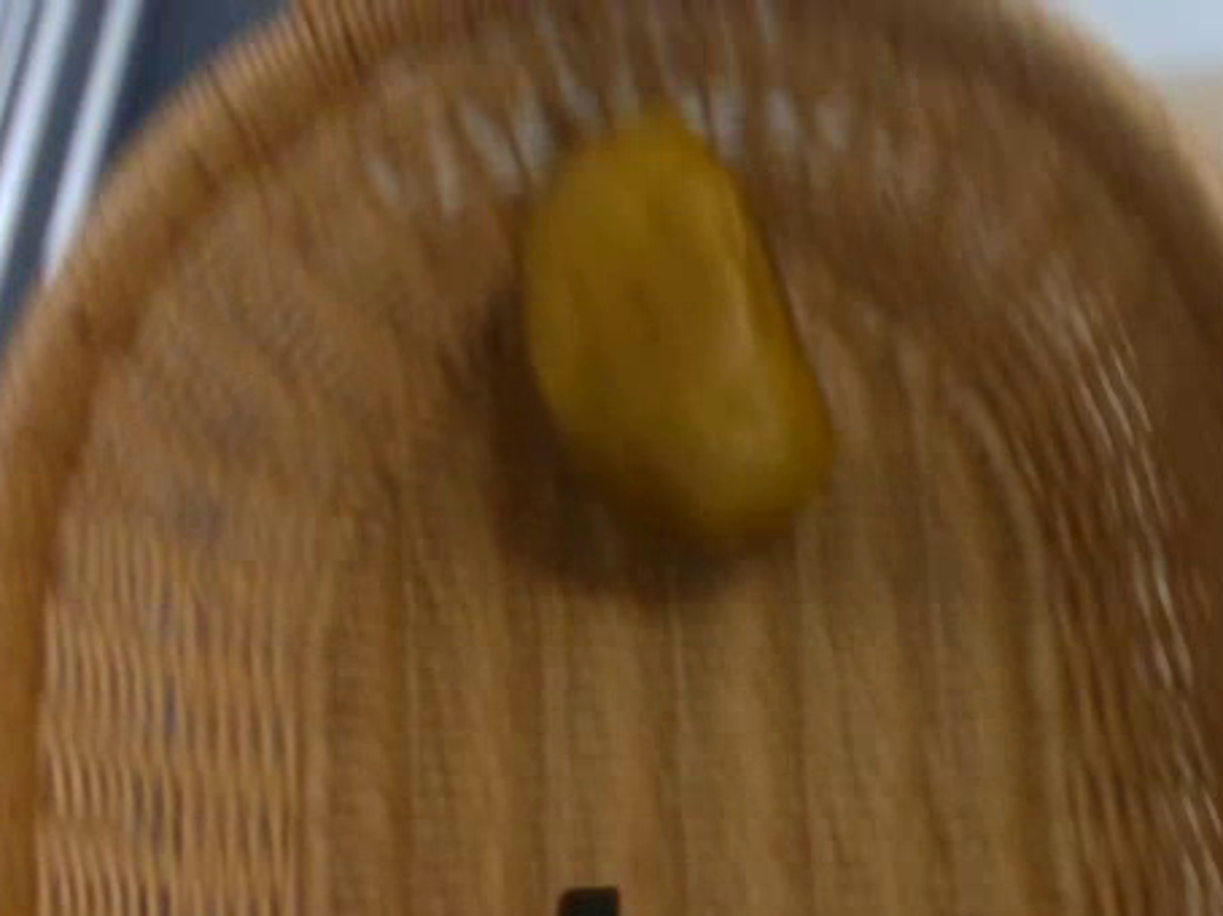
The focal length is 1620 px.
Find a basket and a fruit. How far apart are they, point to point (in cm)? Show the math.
Basket: pixel (249, 806), depth ≈ 35.7 cm
Fruit: pixel (664, 324), depth ≈ 31.7 cm
Difference in the image plane ≈ 13.4 cm
Depth difference = 35.7 − 31.7 = 4.0 cm
Total distance = √(difference in the image plane² + depth difference²) = √(13.4² + 4.0²) = 14.0 cm
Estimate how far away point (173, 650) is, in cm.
35.1
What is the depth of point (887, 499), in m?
0.36
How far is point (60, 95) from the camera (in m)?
0.49
